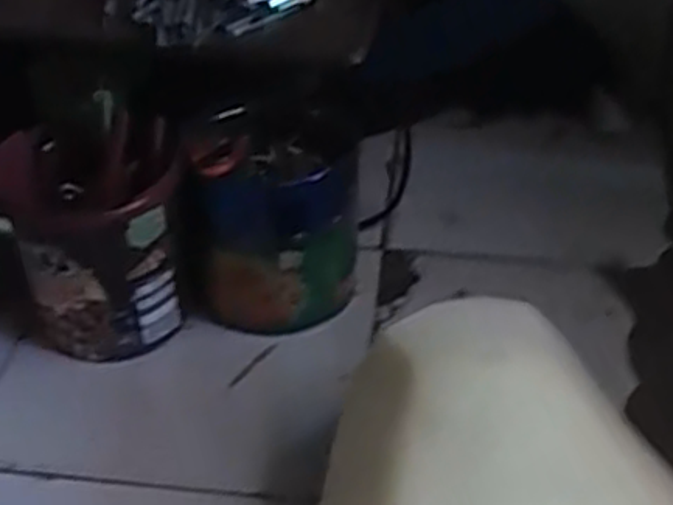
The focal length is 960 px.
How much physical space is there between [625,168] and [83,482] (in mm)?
651

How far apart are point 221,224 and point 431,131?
1.290 feet

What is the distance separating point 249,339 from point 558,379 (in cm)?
30.7

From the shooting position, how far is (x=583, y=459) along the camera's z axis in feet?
1.812

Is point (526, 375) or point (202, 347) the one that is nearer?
point (526, 375)

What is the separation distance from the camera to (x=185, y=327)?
2.671ft

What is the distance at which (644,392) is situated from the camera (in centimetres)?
78.2

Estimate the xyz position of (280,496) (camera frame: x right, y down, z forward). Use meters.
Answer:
(-0.041, 0.176, 0.702)

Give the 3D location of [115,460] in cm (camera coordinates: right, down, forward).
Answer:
(-16.7, 15.8, 73.3)

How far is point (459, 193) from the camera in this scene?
0.977 metres

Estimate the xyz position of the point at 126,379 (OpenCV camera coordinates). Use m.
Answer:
(-0.173, 0.105, 0.793)

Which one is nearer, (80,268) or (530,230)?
(80,268)

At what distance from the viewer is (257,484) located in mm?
711

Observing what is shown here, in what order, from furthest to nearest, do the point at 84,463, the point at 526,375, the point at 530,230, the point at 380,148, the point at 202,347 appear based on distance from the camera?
the point at 380,148 > the point at 530,230 > the point at 202,347 > the point at 84,463 > the point at 526,375

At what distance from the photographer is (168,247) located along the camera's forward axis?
75.8 centimetres

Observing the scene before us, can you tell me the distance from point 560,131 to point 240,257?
470 millimetres

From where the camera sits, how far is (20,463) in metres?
0.711

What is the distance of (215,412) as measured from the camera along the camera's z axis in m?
0.766

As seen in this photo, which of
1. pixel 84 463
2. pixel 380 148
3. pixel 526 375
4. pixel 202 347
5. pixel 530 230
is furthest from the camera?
pixel 380 148

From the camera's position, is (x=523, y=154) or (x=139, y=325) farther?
(x=523, y=154)

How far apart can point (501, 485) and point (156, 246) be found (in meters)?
0.344

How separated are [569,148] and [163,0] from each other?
0.508m

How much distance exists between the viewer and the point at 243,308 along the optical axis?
812 mm
